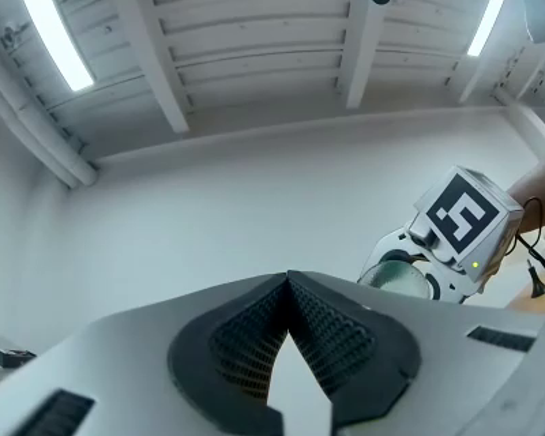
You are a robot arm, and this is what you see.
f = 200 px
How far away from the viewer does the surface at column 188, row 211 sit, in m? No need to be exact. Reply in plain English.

That's 1.6 metres.

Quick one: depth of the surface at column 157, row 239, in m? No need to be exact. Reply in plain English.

Estimated at 1.5 metres.

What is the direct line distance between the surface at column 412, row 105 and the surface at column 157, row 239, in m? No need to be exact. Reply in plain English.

Somewhere around 2.7 metres.

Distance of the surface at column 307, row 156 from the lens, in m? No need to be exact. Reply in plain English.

Close to 1.7 metres.

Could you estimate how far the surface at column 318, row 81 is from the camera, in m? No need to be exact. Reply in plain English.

Maybe 1.6 metres.

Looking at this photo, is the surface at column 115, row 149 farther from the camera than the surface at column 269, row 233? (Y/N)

Y

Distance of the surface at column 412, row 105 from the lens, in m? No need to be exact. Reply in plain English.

Its depth is about 1.6 metres.

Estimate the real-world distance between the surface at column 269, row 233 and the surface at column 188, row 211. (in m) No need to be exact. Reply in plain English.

Roughly 0.6 metres.

